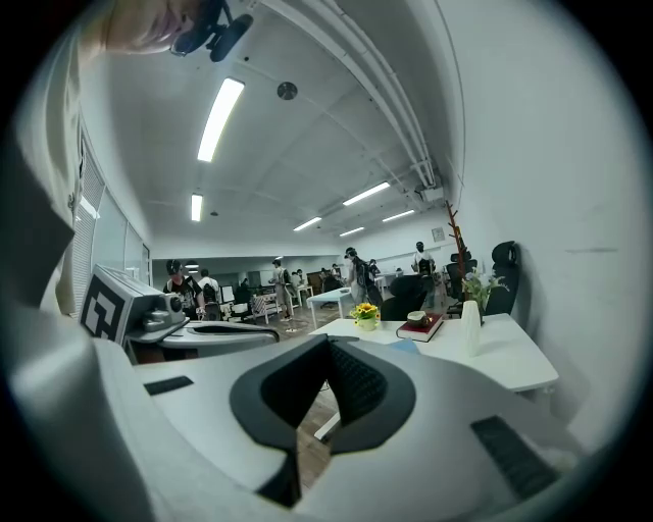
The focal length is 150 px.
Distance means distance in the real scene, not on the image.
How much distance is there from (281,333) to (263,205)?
371.7 cm

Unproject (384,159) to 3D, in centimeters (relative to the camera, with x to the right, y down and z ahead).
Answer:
(130.9, -223.1, 306.5)

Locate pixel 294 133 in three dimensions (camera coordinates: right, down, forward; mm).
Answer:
(-585, -2175, 2236)

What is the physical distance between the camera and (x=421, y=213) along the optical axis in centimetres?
532.4

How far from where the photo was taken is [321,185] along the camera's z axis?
4019 millimetres

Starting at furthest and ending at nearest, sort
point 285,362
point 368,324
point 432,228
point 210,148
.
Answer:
1. point 432,228
2. point 210,148
3. point 368,324
4. point 285,362

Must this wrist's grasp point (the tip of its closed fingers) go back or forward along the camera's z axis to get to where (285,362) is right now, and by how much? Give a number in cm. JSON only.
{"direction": "back", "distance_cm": 4.4}

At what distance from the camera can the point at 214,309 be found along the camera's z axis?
103.24 inches

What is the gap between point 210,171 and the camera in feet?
8.313

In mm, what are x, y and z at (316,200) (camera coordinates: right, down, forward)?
(-348, -1815, 4794)

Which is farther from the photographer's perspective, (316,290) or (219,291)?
(316,290)

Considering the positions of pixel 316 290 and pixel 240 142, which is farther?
pixel 316 290

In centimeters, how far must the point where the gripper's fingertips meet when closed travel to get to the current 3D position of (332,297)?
260.7

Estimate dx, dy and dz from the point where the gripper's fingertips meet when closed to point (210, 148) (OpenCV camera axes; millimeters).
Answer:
(-1384, -1337, 1216)

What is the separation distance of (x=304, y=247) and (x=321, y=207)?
161.8 cm

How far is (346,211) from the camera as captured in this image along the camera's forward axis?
5.676m

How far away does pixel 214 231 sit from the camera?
390.5 cm

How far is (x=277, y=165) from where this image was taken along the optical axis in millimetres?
2979

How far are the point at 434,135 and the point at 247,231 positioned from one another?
5.410m

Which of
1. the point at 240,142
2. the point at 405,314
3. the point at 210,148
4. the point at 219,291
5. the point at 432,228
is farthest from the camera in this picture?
the point at 432,228

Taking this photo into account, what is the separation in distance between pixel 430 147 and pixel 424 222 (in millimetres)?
3346

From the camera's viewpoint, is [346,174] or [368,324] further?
[346,174]

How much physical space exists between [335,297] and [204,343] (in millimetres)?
2583

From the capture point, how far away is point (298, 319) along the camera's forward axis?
3907mm

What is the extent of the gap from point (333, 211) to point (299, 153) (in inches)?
108.32

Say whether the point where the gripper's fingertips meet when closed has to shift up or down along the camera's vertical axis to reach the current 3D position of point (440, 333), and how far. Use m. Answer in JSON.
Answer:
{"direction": "down", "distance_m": 0.337}

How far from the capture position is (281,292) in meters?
3.813
